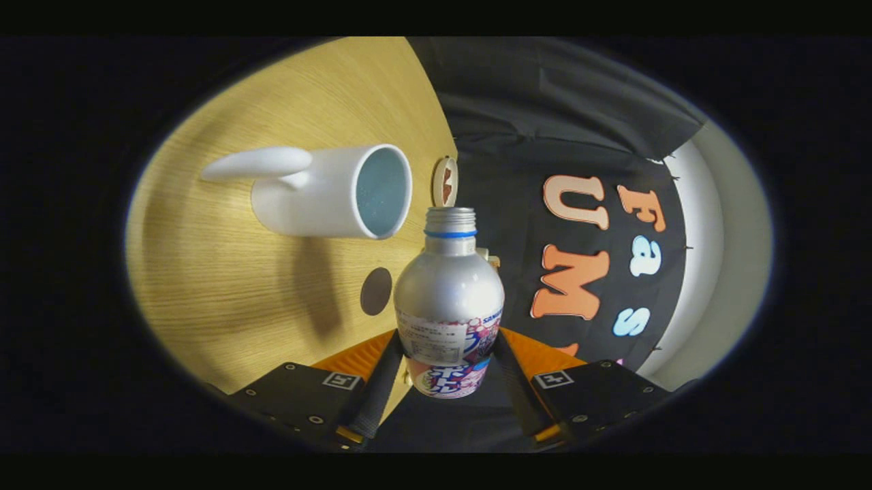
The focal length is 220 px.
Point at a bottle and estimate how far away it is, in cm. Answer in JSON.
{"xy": [449, 300], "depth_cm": 10.6}
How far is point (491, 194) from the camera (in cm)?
78.1
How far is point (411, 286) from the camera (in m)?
0.114
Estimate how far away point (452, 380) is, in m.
0.121
